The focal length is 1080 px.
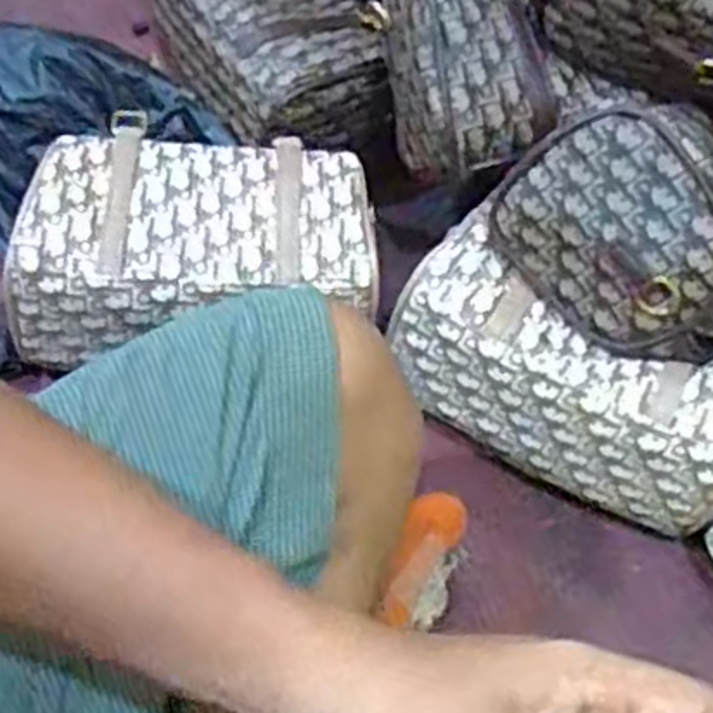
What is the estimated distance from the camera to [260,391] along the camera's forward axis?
0.490 m

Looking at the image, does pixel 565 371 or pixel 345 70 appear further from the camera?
pixel 345 70

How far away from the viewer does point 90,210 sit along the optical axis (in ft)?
2.187

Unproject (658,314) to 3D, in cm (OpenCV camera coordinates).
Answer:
(17.4, -2.4, 63.9)

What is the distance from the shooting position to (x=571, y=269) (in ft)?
2.147

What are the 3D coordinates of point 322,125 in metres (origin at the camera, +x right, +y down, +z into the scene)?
(-0.025, -0.167, 0.781)

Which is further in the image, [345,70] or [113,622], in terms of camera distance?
[345,70]

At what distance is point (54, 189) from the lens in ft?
2.198

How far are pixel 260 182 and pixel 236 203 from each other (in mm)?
23

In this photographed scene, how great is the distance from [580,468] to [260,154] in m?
0.288

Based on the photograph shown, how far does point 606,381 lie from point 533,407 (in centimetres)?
4.5

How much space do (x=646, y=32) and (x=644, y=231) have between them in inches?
4.81

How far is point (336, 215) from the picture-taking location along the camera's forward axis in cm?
67.6

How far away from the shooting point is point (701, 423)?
637 millimetres

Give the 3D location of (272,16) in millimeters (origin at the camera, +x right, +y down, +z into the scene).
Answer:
(-63, -254, 808)

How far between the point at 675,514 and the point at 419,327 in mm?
195

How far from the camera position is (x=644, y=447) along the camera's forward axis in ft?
2.119

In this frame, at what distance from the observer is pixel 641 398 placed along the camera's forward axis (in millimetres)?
644

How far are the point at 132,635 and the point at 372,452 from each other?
7.30 inches

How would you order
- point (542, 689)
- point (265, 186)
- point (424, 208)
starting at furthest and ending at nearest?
point (424, 208)
point (265, 186)
point (542, 689)

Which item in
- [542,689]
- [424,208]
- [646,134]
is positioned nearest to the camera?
[542,689]

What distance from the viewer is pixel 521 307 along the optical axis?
2.189 ft

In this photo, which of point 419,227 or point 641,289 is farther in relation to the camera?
point 419,227
